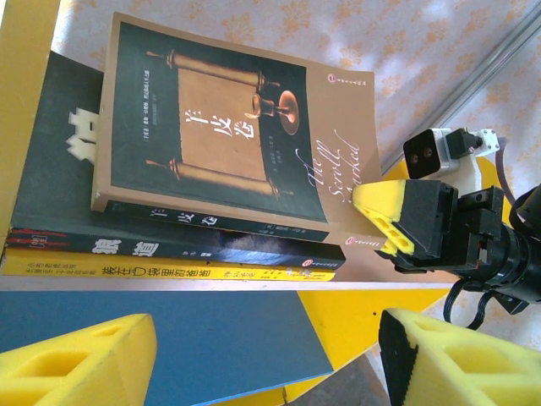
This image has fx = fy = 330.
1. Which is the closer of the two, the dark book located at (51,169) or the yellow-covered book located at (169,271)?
dark book
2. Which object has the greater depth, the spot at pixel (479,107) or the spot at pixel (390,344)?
spot at pixel (479,107)
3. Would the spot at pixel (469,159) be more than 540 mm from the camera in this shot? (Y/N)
N
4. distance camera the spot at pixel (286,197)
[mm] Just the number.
220
